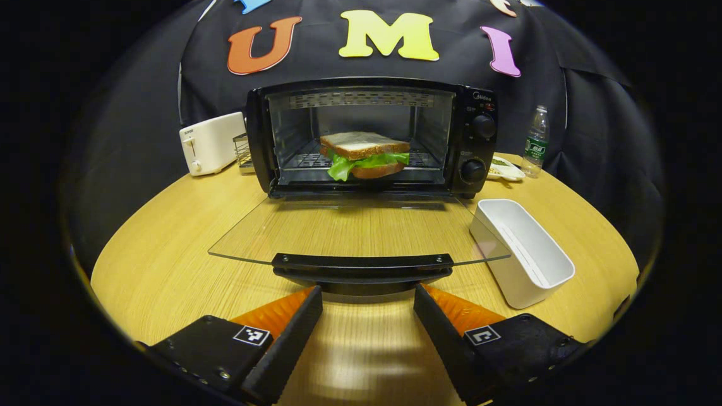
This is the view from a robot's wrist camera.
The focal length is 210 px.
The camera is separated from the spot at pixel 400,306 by 0.148 meters.
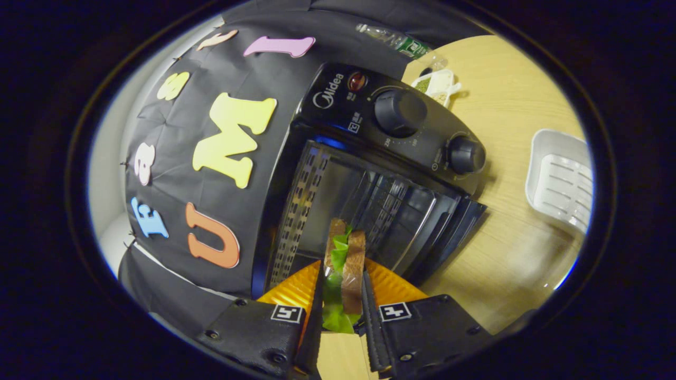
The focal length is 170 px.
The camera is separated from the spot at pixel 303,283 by 0.095 meters.
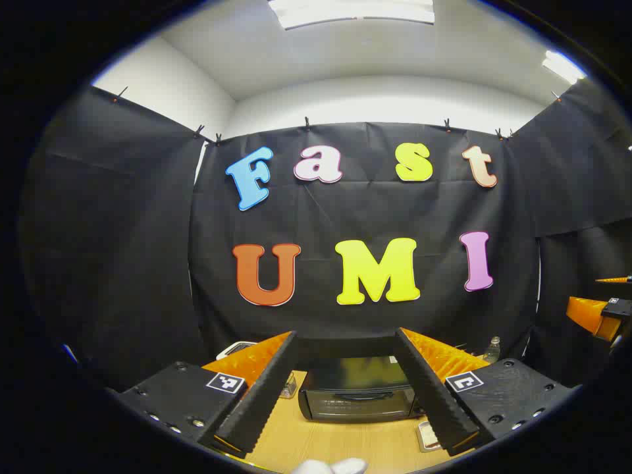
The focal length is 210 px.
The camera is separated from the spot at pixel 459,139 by 0.775 meters.
